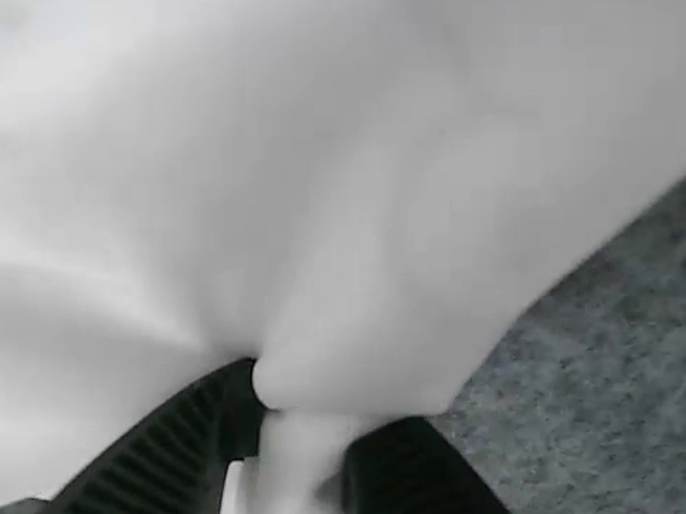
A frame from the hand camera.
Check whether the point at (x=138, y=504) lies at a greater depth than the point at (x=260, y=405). no
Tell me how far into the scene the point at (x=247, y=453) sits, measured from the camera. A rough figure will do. 6 inches
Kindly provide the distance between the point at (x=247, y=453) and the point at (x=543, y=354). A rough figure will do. 3 inches
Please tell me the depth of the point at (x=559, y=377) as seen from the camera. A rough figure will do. 5 inches
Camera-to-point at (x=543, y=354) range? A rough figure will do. 5 inches
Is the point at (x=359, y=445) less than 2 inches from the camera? no
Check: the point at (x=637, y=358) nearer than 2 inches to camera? no
